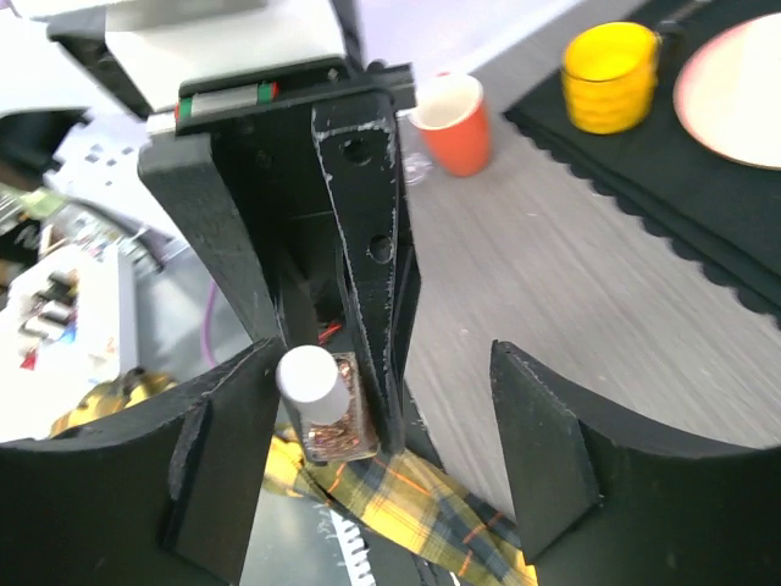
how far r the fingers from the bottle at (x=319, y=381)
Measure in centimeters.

The bottle at (x=319, y=381) is 3.0 cm away.

